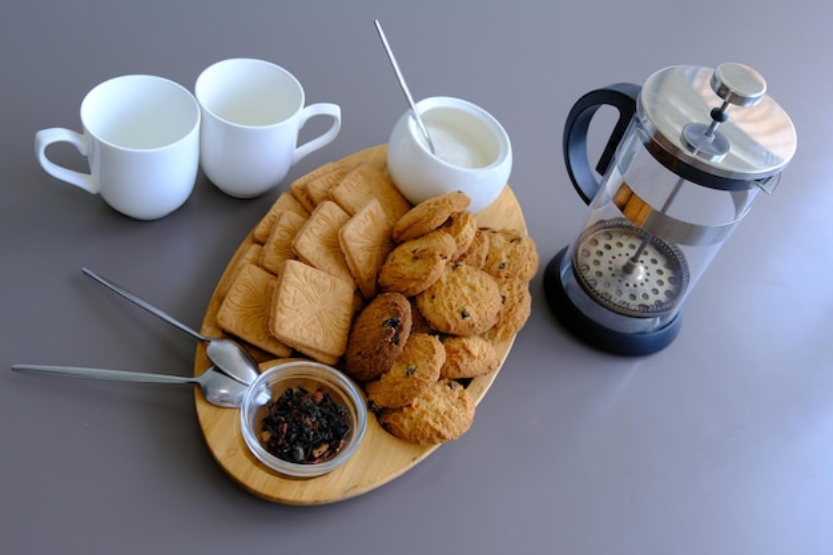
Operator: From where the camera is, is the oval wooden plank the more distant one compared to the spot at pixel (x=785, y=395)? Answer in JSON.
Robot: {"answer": false}
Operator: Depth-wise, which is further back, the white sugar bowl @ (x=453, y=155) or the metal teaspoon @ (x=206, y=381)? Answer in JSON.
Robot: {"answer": "white sugar bowl"}
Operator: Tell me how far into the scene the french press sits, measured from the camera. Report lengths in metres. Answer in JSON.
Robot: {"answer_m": 0.797}
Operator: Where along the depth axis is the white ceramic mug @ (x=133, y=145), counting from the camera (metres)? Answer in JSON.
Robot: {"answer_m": 0.819}
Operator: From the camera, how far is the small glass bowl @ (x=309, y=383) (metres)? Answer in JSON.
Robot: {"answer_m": 0.735}
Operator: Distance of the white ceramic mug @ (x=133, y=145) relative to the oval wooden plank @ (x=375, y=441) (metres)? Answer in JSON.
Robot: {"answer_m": 0.271}
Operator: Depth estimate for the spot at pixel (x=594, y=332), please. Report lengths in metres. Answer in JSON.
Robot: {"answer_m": 0.823}
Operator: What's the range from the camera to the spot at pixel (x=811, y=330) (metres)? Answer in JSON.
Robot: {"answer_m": 0.891}
